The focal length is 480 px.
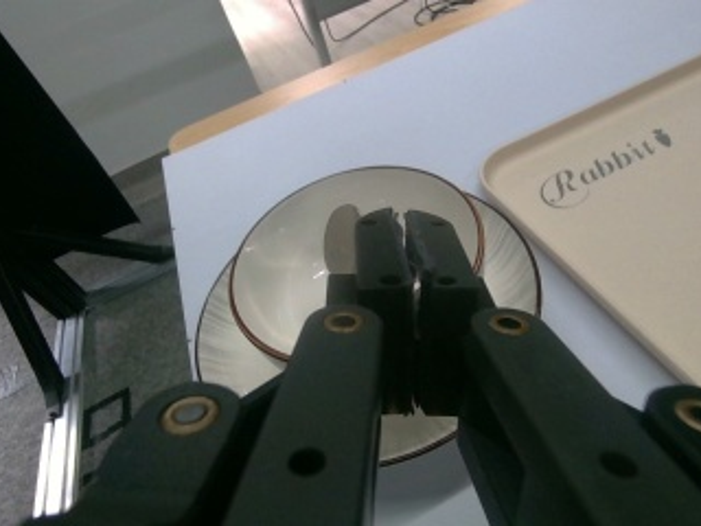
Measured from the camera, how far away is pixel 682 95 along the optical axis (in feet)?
1.095

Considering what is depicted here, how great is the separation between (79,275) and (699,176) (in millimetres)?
1676

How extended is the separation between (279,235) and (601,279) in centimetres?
17.3

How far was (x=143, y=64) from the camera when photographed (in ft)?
5.399

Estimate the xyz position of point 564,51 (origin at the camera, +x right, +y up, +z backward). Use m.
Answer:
(0.195, 0.193, -0.425)

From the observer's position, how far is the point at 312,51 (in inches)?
93.59

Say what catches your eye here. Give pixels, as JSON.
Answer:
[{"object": "spoon", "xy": [340, 237]}]

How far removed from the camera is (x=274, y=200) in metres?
0.381

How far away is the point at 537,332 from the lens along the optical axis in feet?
0.245

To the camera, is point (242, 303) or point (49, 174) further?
point (49, 174)

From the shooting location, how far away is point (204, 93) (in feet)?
5.852

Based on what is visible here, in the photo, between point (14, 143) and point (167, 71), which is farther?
point (167, 71)

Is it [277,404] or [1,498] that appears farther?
[1,498]

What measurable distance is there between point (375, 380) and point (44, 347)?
1401 millimetres

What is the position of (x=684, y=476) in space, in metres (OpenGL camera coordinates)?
(0.035, -0.023, -0.048)

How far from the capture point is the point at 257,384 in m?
0.242

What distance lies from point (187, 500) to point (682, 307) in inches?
9.99

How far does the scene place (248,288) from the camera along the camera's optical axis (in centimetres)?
22.2
